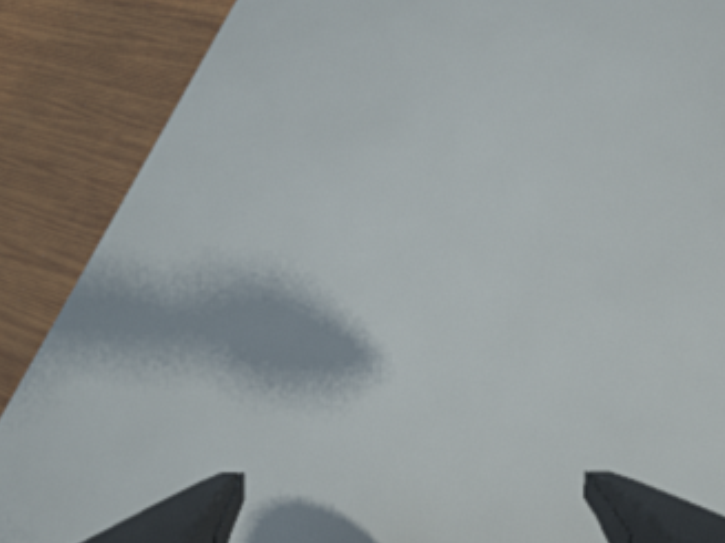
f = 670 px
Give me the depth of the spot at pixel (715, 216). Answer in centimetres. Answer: 25.4 centimetres
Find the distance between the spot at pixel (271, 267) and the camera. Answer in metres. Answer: 0.294 metres
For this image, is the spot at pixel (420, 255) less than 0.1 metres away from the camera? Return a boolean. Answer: false
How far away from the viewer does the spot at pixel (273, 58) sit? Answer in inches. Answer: 13.4 inches
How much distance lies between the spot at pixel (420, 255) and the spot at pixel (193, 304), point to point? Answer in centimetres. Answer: 10.2 centimetres
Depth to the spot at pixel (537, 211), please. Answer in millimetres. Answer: 273 millimetres
